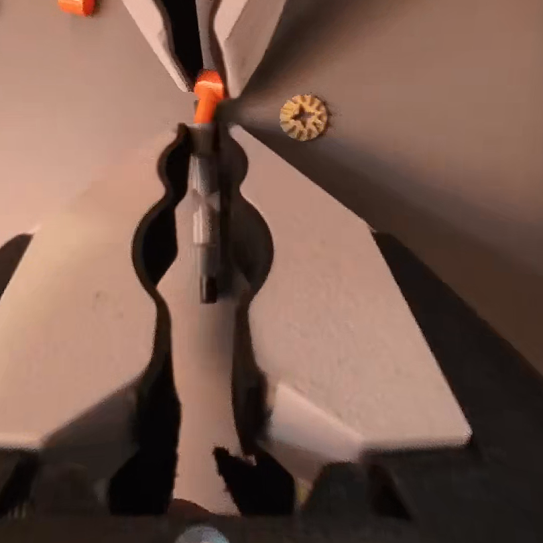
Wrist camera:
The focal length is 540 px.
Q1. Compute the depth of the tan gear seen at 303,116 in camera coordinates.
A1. 0.146 m

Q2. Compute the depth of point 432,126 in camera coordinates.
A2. 0.145 m

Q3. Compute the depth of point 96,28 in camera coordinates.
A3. 0.147 m

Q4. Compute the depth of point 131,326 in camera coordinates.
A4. 0.077 m

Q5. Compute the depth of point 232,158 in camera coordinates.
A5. 0.117 m

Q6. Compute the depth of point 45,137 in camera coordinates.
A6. 0.152 m

